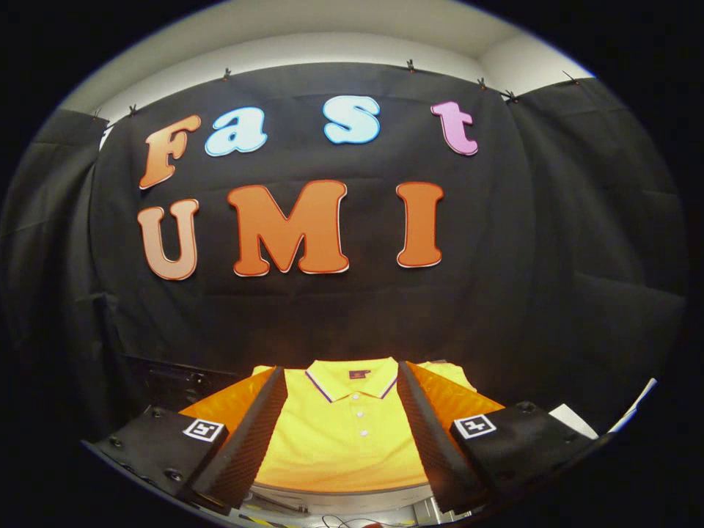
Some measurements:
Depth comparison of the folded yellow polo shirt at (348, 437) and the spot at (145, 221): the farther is the spot at (145, 221).
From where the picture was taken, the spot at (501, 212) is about 77 centimetres away.
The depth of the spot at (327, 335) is 79 centimetres.
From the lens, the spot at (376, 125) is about 70 centimetres away.
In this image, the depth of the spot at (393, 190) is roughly 73 centimetres.
